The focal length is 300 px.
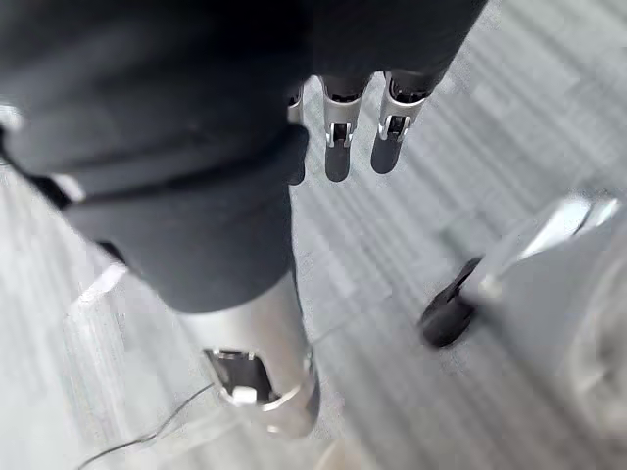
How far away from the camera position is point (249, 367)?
0.069 metres

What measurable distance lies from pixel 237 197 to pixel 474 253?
1.901ft

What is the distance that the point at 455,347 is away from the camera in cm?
52.4

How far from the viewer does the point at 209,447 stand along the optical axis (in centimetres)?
67.4

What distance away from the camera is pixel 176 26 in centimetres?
4.3

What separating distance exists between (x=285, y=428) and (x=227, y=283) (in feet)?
0.170

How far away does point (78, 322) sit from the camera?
2.990 feet

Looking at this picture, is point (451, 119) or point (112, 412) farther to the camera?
point (112, 412)

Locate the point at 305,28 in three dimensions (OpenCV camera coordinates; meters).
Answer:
(0.000, -0.041, 0.056)

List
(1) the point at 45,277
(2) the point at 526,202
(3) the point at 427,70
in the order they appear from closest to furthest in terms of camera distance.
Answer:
(3) the point at 427,70 → (2) the point at 526,202 → (1) the point at 45,277

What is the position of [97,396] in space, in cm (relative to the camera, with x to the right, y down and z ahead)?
(-57.9, 42.0, 83.7)

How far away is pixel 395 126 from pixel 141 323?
0.866m

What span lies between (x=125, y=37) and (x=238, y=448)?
2.533 ft

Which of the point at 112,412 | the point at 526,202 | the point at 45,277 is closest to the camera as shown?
the point at 526,202

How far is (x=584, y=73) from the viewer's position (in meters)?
0.511

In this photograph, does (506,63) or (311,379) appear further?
(506,63)

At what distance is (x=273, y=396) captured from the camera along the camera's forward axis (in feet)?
0.248

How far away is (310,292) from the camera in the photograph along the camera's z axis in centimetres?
63.0

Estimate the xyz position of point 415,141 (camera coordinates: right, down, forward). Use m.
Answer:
(0.225, -0.212, 0.600)

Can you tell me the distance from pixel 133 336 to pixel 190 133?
3.039 feet

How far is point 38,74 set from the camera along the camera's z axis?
0.042 m

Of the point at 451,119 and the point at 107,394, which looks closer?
the point at 451,119

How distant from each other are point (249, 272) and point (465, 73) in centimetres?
70.5
